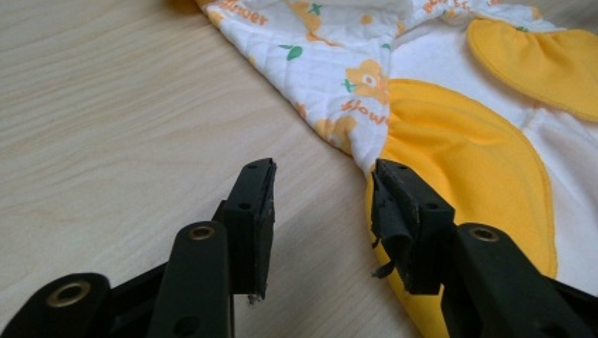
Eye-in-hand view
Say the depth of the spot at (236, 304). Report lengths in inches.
The spot at (236, 304) appears at a camera distance of 4.2 in.
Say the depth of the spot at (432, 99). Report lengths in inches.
The spot at (432, 99) appears at a camera distance of 6.4 in.
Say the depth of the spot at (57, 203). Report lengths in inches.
The spot at (57, 203) appears at a camera distance of 4.7 in.
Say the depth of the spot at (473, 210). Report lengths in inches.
The spot at (473, 210) appears at a camera distance of 4.9 in.
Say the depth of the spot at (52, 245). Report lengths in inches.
The spot at (52, 245) appears at a camera distance of 4.4 in.
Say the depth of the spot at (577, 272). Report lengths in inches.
The spot at (577, 272) appears at a camera distance of 4.8 in.
